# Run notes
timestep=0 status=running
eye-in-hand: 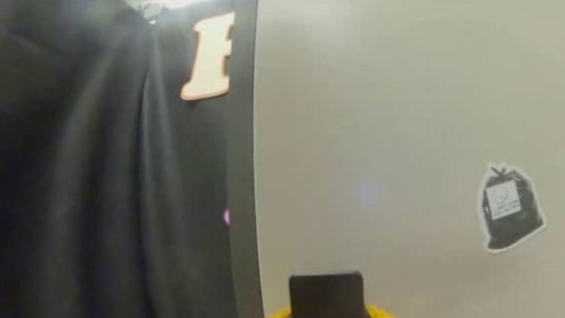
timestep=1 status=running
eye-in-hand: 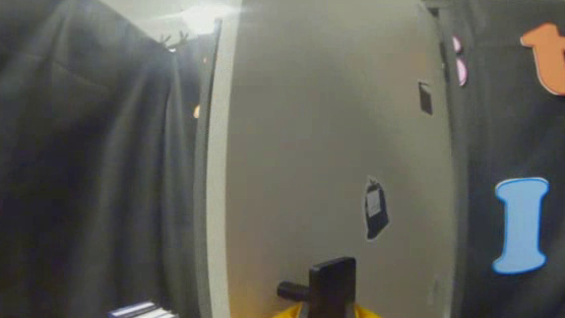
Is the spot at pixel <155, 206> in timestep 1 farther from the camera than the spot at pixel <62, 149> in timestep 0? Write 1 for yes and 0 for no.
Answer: 1
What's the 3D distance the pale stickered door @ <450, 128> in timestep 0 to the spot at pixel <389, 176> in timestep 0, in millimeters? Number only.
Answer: 42
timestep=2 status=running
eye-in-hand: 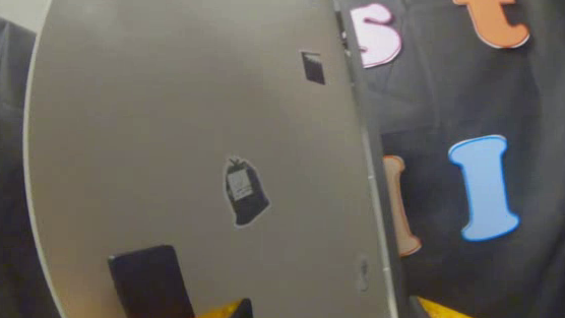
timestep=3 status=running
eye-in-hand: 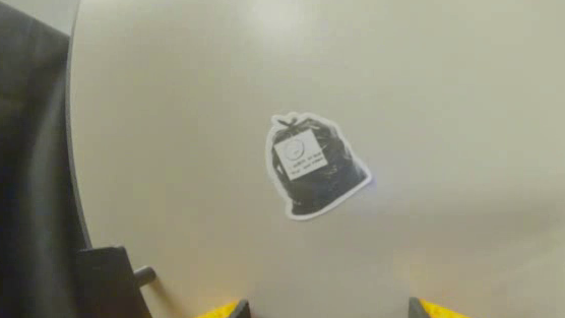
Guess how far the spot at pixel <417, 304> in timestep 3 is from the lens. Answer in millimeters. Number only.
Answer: 119
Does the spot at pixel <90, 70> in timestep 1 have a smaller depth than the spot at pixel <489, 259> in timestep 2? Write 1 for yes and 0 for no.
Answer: 0
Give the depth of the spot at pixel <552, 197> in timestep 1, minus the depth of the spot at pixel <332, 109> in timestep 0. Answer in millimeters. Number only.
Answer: 497
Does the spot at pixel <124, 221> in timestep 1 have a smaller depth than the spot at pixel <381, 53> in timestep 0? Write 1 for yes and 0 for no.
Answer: 0
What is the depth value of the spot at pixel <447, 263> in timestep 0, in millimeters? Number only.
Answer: 138
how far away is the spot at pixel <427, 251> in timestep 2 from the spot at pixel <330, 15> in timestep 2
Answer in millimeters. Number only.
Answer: 718
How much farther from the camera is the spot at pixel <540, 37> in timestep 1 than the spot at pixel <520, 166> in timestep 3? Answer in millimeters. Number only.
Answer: 591
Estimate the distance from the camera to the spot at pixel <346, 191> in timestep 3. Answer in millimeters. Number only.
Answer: 136
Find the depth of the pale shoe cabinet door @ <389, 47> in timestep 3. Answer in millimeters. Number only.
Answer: 138
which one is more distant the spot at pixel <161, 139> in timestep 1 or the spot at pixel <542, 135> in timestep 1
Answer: spot at pixel <161, 139> in timestep 1
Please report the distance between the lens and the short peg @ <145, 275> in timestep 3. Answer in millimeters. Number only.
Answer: 150
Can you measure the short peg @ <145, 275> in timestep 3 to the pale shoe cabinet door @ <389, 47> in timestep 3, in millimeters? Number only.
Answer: 173
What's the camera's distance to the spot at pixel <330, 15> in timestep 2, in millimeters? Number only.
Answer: 406
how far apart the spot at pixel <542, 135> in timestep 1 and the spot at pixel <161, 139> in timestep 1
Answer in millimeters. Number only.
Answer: 1262
